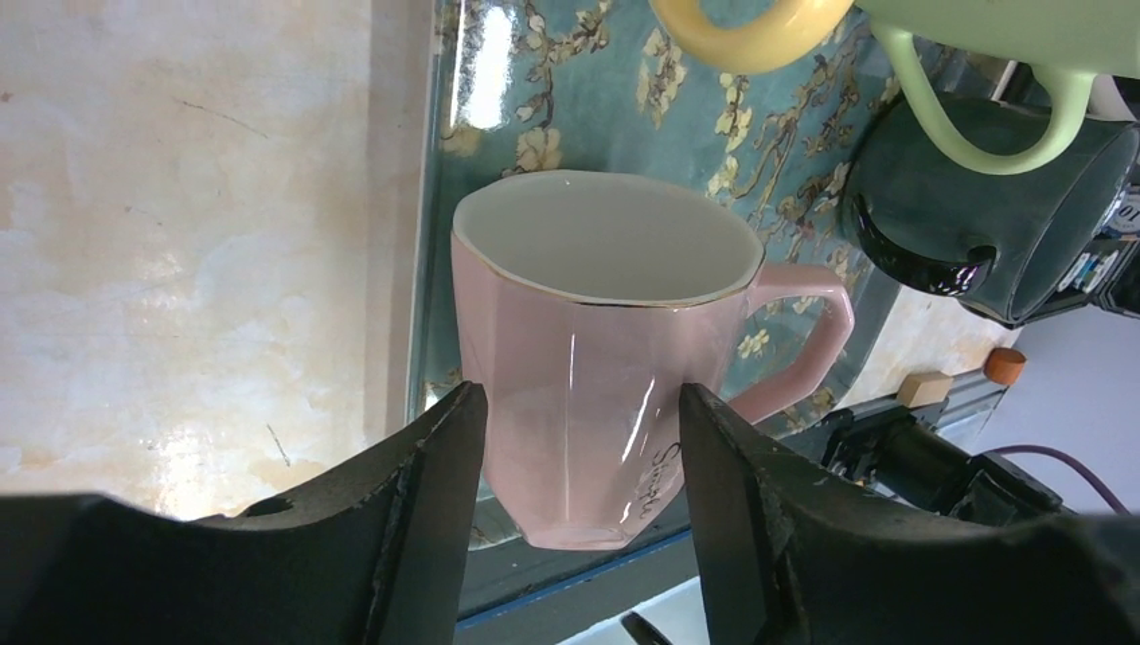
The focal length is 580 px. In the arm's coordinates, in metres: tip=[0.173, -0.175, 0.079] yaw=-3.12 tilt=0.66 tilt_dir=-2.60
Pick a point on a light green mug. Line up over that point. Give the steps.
Light green mug: pixel (1070, 36)
Where the gripper would land: (579, 398)
Offset right in the picture ≈ 0.145 m
Offset up in the picture ≈ 0.079 m
Picture right, in the arm's axes = (cos(yaw), sin(yaw)) = (cos(-3.12), sin(-3.12)) = (-1.000, -0.022)
Picture up, in the arm's axes = (-sin(yaw), cos(yaw)) = (0.022, -1.000)
Move = offset right × picture right + offset up × picture up = 0.145 × (-1.000, -0.022) + 0.079 × (0.022, -1.000) = (-0.143, -0.082) m
New position = tip + move = (0.173, -0.175) + (-0.143, -0.082) = (0.030, -0.257) m
Distance to move = √((-0.143)² + (-0.082)²) = 0.165 m
Already lined up (within 0.02 m)? 0.165 ≥ 0.02, so no
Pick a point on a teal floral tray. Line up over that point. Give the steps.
Teal floral tray: pixel (572, 90)
Where the gripper would land: (579, 398)
Offset right in the picture ≈ 0.039 m
Offset up in the picture ≈ 0.061 m
Picture right, in the arm's axes = (cos(yaw), sin(yaw)) = (cos(-3.12), sin(-3.12)) = (-1.000, -0.022)
Picture up, in the arm's axes = (-sin(yaw), cos(yaw)) = (0.022, -1.000)
Move = offset right × picture right + offset up × picture up = 0.039 × (-1.000, -0.022) + 0.061 × (0.022, -1.000) = (-0.038, -0.062) m
New position = tip + move = (0.173, -0.175) + (-0.038, -0.062) = (0.135, -0.237) m
Distance to move = √((-0.038)² + (-0.062)²) = 0.073 m
Already lined up (within 0.02 m)? 0.073 ≥ 0.02, so no
